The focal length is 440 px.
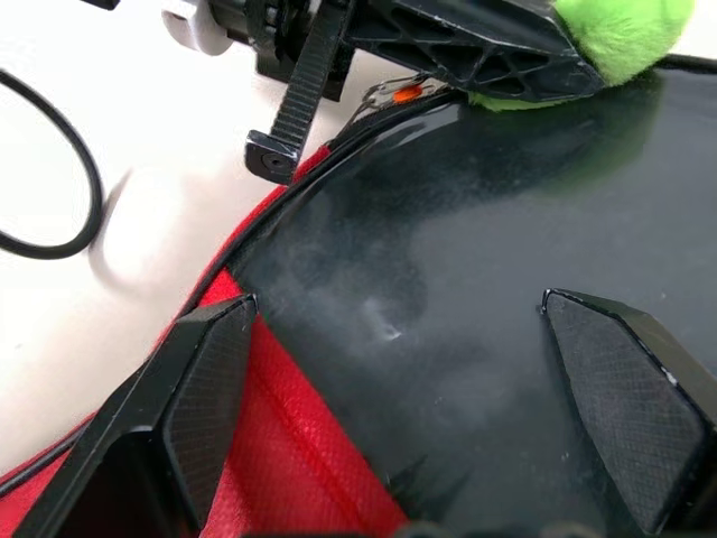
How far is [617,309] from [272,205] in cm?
8.8

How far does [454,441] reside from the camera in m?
0.09

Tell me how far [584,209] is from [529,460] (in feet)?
0.22

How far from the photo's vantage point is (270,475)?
91mm

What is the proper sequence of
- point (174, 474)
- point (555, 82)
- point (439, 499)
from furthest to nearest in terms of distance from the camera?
point (555, 82)
point (439, 499)
point (174, 474)

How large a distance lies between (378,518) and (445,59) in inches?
4.27

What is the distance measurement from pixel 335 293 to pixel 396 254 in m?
0.02

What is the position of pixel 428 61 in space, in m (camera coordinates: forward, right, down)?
(0.117, 0.020, -0.055)

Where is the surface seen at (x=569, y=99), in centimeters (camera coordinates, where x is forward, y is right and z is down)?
(13.0, 6.4, -5.0)

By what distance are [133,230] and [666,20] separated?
0.19 m

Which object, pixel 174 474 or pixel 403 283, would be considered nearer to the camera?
pixel 174 474

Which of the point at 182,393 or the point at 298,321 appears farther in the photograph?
the point at 298,321

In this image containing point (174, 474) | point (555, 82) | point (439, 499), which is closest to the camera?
point (174, 474)

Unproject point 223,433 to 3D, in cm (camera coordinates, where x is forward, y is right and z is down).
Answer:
(7.8, -2.3, 2.9)

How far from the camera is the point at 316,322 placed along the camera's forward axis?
0.11 metres

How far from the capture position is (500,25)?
0.349 ft

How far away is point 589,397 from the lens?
83 millimetres

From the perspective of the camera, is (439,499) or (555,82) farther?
(555,82)

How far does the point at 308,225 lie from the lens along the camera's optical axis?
124 millimetres

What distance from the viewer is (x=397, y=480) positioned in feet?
0.29

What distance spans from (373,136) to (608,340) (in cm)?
8.8

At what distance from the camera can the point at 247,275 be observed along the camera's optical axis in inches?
4.65

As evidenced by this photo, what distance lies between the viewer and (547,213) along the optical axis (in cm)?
11.7
